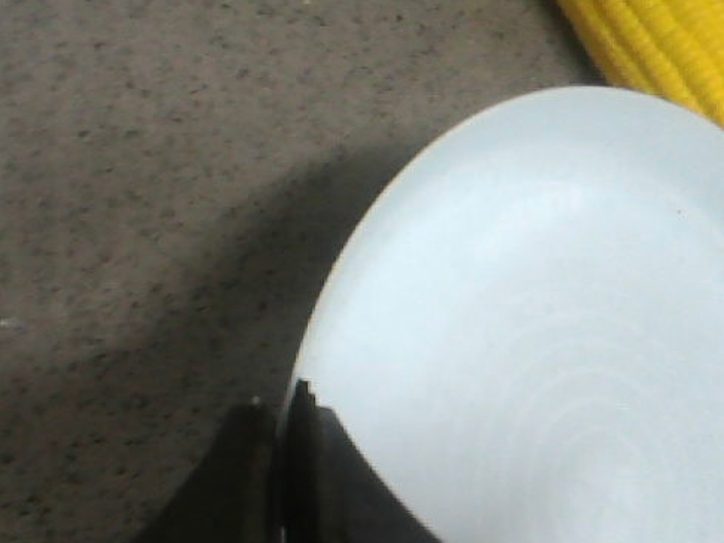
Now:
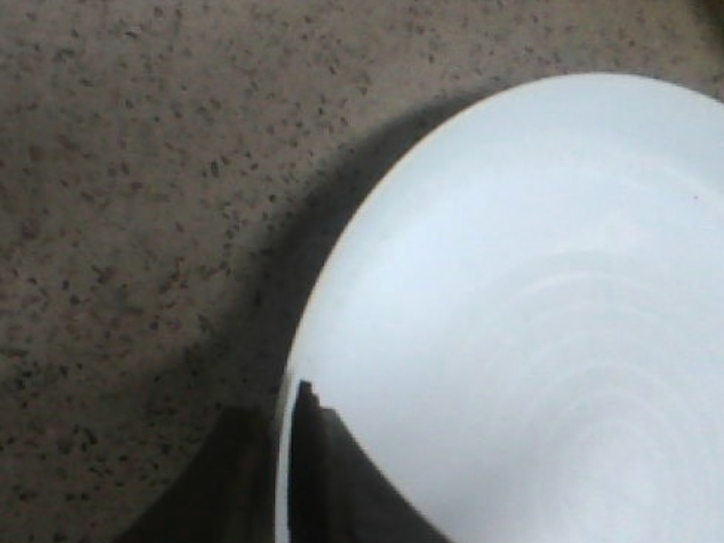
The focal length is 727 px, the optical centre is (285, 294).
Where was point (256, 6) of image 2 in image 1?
[261, 101]
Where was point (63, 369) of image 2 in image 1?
[129, 351]
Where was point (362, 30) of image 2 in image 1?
[337, 117]
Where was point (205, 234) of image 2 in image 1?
[227, 259]
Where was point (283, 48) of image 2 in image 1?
[280, 130]
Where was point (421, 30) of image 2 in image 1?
[380, 117]
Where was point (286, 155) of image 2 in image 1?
[283, 205]
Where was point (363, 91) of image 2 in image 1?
[338, 160]
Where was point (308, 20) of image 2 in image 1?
[298, 110]
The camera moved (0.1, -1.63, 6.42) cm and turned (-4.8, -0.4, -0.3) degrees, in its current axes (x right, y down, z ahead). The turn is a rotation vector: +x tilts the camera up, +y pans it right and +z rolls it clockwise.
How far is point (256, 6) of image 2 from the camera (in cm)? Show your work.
Match in image 1: (261, 101)
Lens distortion: small
Corrected for the turn = (261, 101) rotated by (4.8, 0.4, 0.3) degrees = (267, 34)
Disparity in y = 34 - 6 = 28 px
Pixels from centre = 34 - 294 = -260 px
Depth = (focal length · move down - pixels from centre · move ahead) / disparity = (727 · (-1.63) - (-260) · 6.42) / 28 = (-1185.01 - (-1669.2)) / 28 = 484.19 / 28 = 17.3 cm
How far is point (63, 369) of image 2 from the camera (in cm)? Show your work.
Match in image 1: (129, 351)
Lens distortion: small
Corrected for the turn = (129, 351) rotated by (4.8, 0.4, 0.3) degrees = (135, 289)
Disparity in y = 289 - 369 = -80 px
Pixels from centre = 289 - 294 = -5 px
Depth = (focal length · move down - pixels from centre · move ahead) / disparity = (727 · (-1.63) - (-5) · 6.42) / (-80) = (-1185.01 - (-32.1)) / (-80) = -1152.91 / (-80) = 14.4 cm
